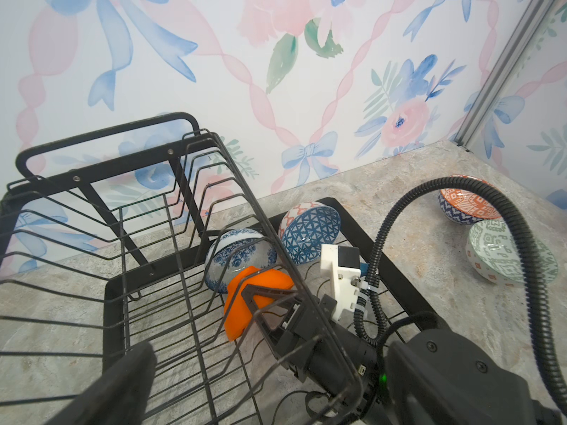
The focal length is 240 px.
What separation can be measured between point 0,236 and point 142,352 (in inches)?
8.31

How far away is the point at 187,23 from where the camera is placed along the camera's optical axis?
330 millimetres

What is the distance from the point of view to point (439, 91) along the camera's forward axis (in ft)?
2.010

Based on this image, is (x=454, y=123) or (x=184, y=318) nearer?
(x=184, y=318)

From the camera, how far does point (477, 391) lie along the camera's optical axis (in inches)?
5.75

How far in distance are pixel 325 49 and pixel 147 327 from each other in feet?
1.760

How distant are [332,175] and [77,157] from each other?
1.734 feet

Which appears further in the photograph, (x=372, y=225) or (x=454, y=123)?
(x=454, y=123)

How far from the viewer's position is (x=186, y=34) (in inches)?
13.26

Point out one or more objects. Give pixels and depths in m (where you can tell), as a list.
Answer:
- floral bowl (241,253)
- orange bowl (237,319): 0.297 m

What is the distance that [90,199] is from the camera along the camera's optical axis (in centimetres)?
25.5

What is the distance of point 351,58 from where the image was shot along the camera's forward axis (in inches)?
18.28

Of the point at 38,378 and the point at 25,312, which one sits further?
the point at 25,312

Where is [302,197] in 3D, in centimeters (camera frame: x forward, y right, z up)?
(56.7, 4.4, 3.1)

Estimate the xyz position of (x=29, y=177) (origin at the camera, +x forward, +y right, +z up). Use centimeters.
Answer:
(21.4, -24.2, 3.1)

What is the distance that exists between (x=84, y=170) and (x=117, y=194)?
226mm

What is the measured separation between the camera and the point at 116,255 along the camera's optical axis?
17.80 inches

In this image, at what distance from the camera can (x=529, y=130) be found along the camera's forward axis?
624 mm
